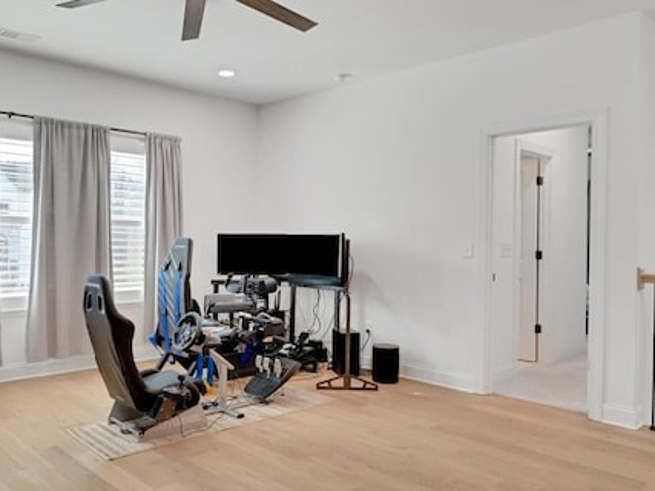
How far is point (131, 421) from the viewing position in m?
3.50

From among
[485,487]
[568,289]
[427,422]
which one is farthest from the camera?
[568,289]

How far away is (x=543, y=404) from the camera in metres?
4.46

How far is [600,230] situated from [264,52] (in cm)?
303

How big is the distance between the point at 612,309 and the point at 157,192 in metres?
4.26

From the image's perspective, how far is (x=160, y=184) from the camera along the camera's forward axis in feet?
18.5

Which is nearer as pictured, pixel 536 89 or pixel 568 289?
pixel 536 89

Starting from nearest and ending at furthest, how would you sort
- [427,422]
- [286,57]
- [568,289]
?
1. [427,422]
2. [286,57]
3. [568,289]

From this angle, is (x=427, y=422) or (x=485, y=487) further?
(x=427, y=422)

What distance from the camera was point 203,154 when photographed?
6.14 meters

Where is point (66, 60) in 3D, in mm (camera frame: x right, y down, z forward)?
(-2444, -1732, 4912)

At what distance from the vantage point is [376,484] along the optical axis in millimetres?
2907

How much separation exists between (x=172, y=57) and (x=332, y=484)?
3817mm

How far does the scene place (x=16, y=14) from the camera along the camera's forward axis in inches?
151

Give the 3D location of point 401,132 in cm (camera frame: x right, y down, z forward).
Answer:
(70, -108, 525)

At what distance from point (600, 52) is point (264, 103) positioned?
374cm

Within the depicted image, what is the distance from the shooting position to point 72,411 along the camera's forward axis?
3.91 m

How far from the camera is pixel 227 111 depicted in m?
6.38

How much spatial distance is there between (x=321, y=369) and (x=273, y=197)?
2173 mm

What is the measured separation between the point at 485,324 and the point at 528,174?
6.91 feet

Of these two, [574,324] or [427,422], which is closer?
[427,422]

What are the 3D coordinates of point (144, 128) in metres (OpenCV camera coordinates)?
(-1.93, -1.24, 5.59)

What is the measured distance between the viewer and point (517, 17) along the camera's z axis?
397 cm
